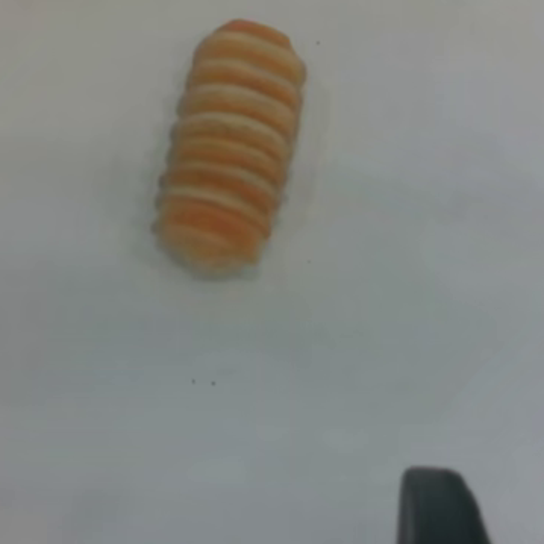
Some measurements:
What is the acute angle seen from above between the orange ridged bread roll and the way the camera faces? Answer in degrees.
~7°
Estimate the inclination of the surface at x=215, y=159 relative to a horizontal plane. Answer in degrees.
~4°
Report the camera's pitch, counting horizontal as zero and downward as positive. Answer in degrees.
~62°
